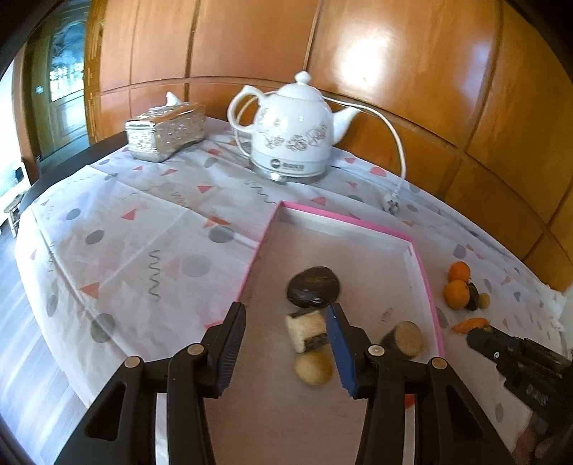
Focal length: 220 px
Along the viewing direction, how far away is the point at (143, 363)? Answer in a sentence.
The point at (143, 363) is at a depth of 6.3 cm.
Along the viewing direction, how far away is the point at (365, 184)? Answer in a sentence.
The point at (365, 184) is at a depth of 41.9 cm.
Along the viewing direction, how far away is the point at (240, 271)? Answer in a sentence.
The point at (240, 271) is at a depth of 21.8 cm.
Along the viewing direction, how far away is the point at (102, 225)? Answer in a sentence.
The point at (102, 225) is at a depth of 23.0 cm.
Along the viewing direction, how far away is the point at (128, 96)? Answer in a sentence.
The point at (128, 96) is at a depth of 57.1 cm.
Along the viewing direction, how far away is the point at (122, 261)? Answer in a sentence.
The point at (122, 261) is at a depth of 19.7 cm.
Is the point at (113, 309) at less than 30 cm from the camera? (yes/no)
Yes.
